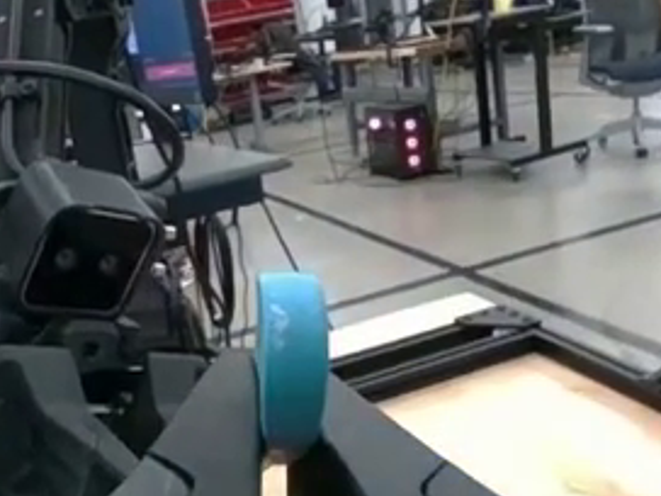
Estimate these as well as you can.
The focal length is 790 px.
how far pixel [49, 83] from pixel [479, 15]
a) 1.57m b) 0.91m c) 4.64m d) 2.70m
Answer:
c) 4.64m
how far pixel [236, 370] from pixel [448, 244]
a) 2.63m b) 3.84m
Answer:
b) 3.84m
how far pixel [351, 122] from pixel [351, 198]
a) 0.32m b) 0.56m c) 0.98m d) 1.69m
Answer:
c) 0.98m
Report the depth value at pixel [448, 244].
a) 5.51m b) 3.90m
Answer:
b) 3.90m
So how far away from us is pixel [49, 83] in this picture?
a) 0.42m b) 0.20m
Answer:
a) 0.42m
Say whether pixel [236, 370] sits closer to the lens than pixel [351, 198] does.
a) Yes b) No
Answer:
a) Yes
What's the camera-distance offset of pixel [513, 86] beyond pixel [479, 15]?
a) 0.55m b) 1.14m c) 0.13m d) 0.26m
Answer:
b) 1.14m
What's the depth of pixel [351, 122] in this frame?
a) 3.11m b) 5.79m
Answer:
b) 5.79m
